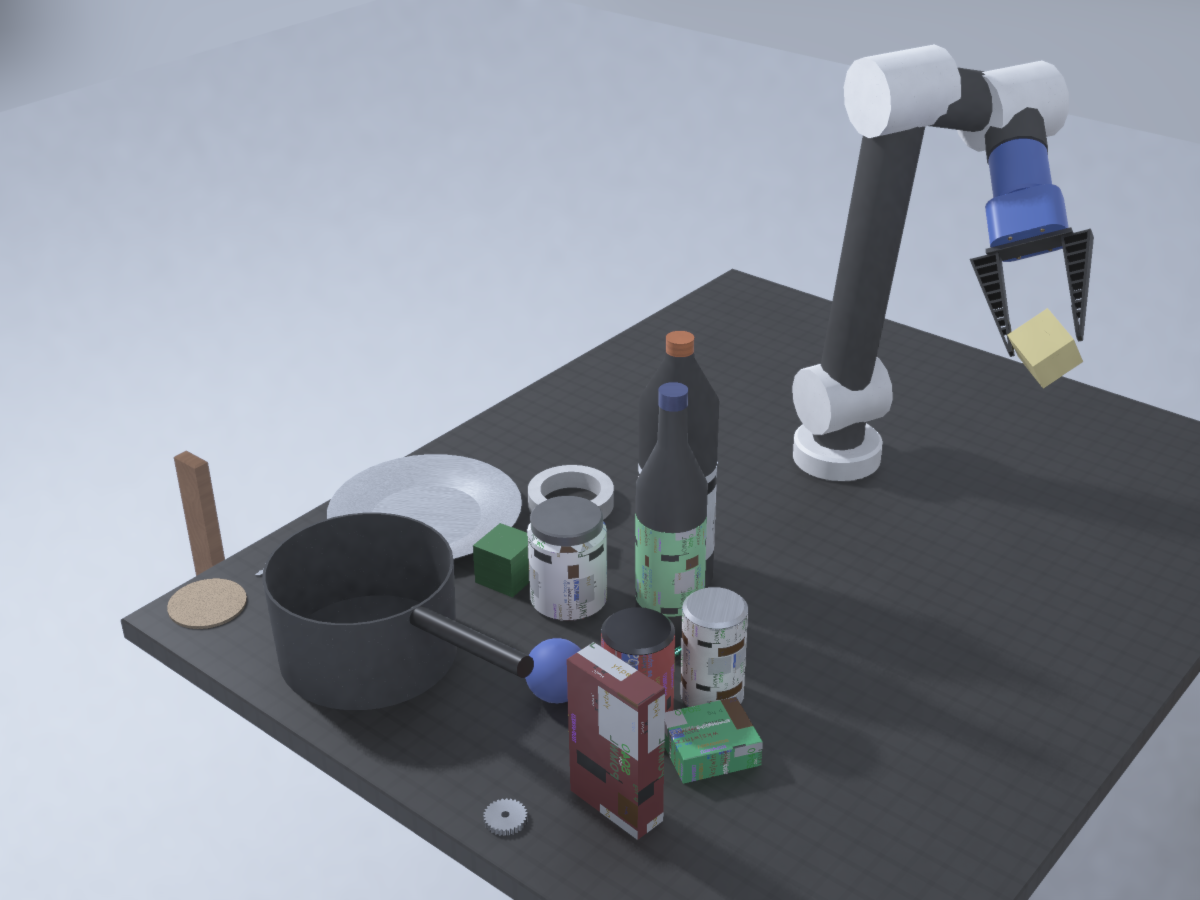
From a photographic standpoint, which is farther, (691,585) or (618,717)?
(691,585)

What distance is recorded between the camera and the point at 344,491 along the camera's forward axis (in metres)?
1.890

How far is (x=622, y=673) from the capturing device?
4.468ft

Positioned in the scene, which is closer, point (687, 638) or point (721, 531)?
point (687, 638)

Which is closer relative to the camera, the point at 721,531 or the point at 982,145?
the point at 982,145

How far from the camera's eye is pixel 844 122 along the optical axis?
5673 millimetres

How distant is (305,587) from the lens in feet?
5.513

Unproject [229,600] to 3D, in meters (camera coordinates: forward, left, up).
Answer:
(1.725, 0.424, -0.172)

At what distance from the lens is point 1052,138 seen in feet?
18.064

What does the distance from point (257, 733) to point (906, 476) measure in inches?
58.63

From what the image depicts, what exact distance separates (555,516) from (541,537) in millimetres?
32

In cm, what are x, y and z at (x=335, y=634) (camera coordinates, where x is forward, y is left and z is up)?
(151.4, 26.6, -18.5)

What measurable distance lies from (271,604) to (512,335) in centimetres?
273.6

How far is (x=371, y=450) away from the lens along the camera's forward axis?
3729 millimetres

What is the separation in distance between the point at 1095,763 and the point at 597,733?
505mm

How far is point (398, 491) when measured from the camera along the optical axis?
1.913m

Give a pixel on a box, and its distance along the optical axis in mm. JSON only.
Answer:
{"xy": [711, 740], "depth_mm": 1480}

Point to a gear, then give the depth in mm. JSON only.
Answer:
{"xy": [508, 811], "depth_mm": 1436}

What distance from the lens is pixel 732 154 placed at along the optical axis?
5406mm
